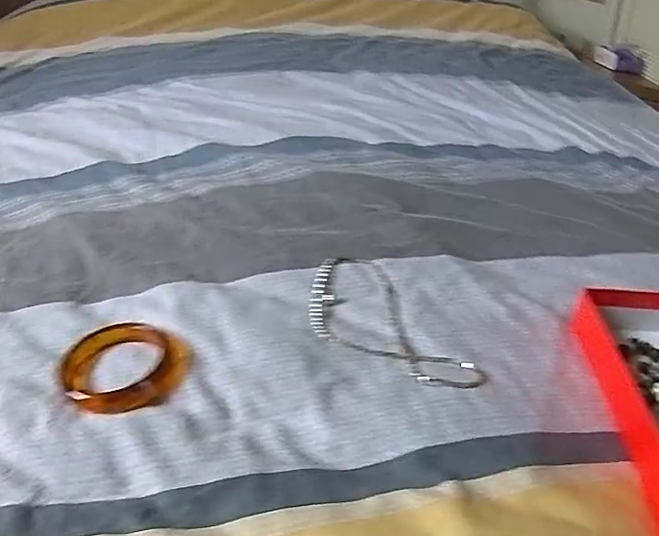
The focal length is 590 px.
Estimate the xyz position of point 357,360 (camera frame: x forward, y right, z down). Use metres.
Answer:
(0.369, 0.018, 0.058)

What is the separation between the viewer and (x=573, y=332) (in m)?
0.415

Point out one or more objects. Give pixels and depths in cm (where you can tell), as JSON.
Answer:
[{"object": "amber bangle", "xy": [126, 381]}, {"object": "striped bedspread", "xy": [308, 146], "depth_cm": 65.5}, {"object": "silver chain necklace", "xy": [385, 343]}]

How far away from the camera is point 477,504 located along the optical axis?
10.98 inches

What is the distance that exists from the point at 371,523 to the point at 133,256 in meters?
0.299

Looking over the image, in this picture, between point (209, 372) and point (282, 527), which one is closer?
point (282, 527)

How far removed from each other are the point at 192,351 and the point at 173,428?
0.207 feet

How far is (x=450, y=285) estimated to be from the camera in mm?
444

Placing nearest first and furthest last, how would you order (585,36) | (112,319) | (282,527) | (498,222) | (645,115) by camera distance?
(282,527) → (112,319) → (498,222) → (645,115) → (585,36)

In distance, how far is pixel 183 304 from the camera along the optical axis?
1.333 ft

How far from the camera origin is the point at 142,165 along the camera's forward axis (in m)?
0.619

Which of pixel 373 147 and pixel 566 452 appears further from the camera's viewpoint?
pixel 373 147

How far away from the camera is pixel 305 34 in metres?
1.213

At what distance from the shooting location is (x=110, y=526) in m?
0.262

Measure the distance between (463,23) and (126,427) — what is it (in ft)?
4.560

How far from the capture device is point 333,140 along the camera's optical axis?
67.6 cm

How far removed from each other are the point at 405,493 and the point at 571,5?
7.161ft

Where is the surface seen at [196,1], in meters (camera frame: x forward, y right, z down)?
(1.305, -0.303, -0.660)
